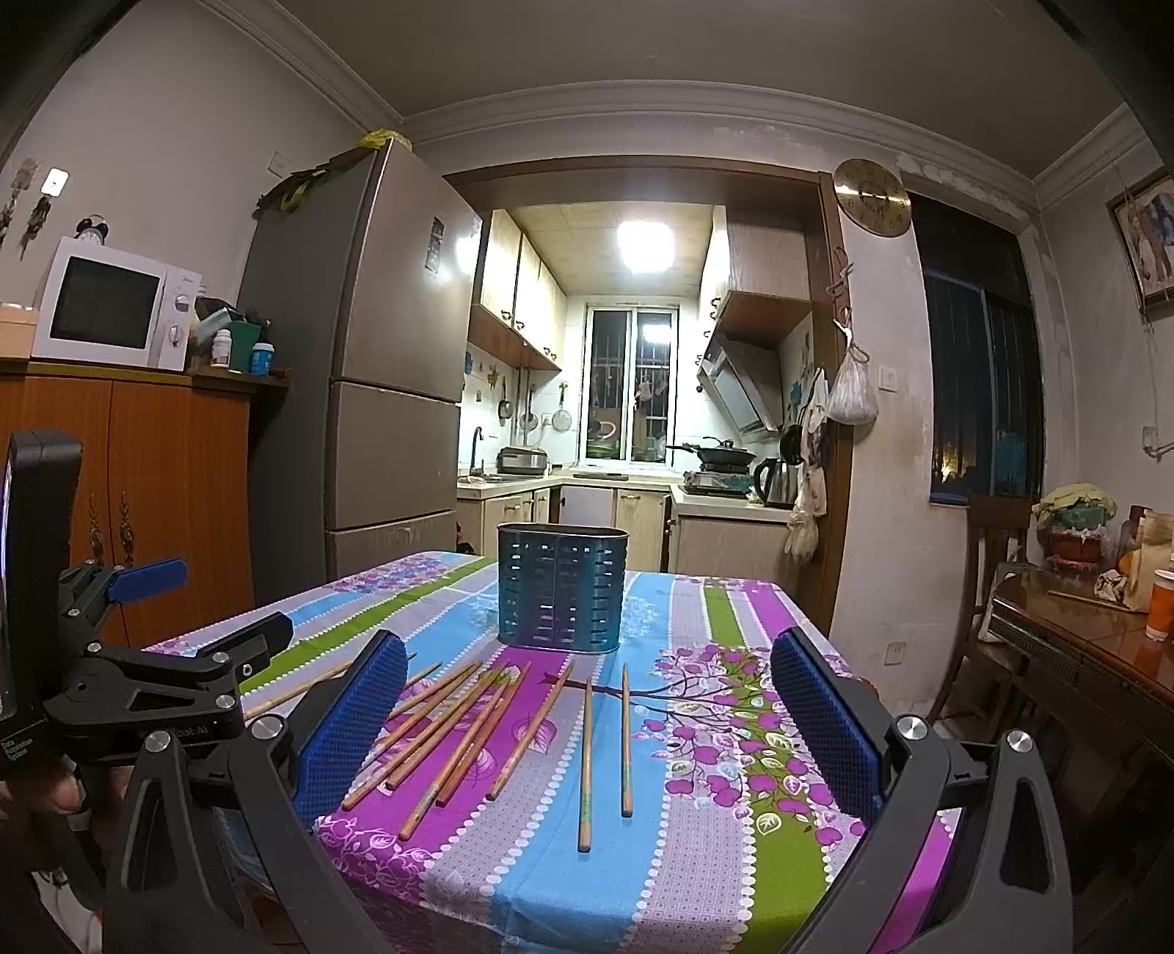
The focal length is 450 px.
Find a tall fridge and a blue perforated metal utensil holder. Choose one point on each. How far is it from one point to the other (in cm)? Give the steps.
Tall fridge: at (360, 279), depth ≈ 89.3 cm
Blue perforated metal utensil holder: at (560, 577), depth ≈ 50.3 cm
Gap in the image plane ≈ 79.5 cm
Depth gap = 89.3 − 50.3 = 39.0 cm
Total distance = √(gap in the image plane² + depth gap²) = √(79.5² + 39.0²) = 88.6 cm
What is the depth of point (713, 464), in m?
2.326
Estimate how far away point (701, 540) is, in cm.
172.5
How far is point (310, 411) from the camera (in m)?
0.937
